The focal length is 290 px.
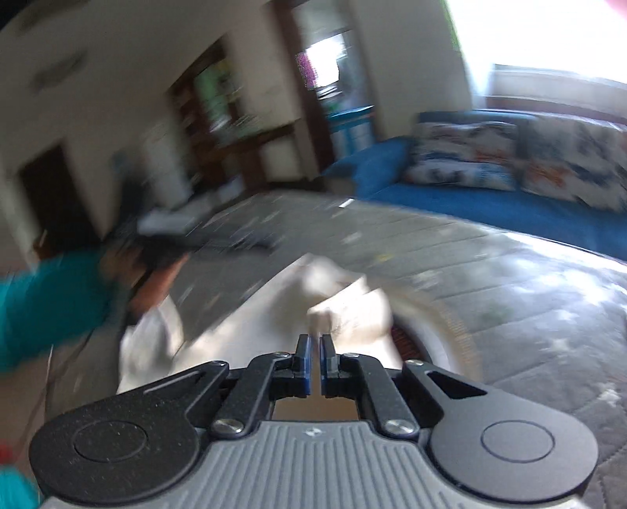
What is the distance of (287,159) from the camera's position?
2899 millimetres

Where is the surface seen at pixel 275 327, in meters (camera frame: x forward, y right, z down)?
(0.317, -0.042, 0.061)

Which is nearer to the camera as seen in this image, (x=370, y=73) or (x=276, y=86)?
(x=370, y=73)

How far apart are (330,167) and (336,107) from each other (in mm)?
2526

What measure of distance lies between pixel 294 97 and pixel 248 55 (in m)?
0.82

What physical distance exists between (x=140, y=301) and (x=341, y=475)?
305 mm

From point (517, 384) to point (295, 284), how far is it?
264mm

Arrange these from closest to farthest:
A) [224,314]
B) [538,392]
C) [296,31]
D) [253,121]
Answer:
[538,392], [224,314], [296,31], [253,121]

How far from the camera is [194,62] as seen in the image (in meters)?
2.96

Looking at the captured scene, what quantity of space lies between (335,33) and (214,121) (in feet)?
7.12

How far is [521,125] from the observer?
111.1 centimetres

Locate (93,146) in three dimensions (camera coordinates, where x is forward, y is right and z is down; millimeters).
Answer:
(3101, -3254, -1852)

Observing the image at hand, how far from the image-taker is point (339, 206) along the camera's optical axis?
1.893 feet

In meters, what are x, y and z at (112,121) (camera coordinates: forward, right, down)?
(3.166, -3.020, -2.262)

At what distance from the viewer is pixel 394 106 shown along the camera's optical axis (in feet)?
5.83

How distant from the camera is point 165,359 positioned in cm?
31.1

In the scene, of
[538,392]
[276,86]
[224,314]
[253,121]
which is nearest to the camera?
[538,392]

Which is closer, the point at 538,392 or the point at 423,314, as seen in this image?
the point at 538,392

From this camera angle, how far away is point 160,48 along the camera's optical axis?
2.92 m

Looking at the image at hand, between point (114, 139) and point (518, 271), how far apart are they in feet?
15.94

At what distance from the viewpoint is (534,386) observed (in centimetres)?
16.9

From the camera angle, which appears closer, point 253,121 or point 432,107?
point 432,107

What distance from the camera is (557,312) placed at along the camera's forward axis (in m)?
0.22
